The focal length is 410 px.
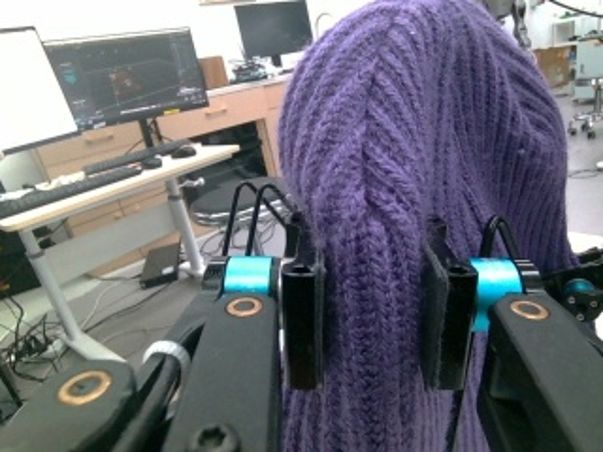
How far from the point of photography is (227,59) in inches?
120.30

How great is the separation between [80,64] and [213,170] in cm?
118.6

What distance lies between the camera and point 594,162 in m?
2.481

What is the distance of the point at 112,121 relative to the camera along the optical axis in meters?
1.651

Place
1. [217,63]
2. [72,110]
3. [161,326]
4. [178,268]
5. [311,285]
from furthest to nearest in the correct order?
[217,63] > [178,268] > [161,326] > [72,110] > [311,285]

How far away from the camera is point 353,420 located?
85 mm

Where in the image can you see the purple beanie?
(423, 121)

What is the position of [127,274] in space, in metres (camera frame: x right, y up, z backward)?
(-0.970, -0.269, -2.333)

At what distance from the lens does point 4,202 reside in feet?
4.255

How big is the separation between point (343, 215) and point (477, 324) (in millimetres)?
35

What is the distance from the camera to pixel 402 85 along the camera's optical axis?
93mm

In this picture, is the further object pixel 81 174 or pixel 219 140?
pixel 219 140

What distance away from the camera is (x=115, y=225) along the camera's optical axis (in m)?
1.738

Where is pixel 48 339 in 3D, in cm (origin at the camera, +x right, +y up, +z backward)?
(-105.6, -47.6, -175.4)

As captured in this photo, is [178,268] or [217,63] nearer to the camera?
[178,268]

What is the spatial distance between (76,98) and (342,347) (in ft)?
5.845

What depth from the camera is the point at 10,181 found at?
7.268ft

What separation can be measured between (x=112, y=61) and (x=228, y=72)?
1253 millimetres
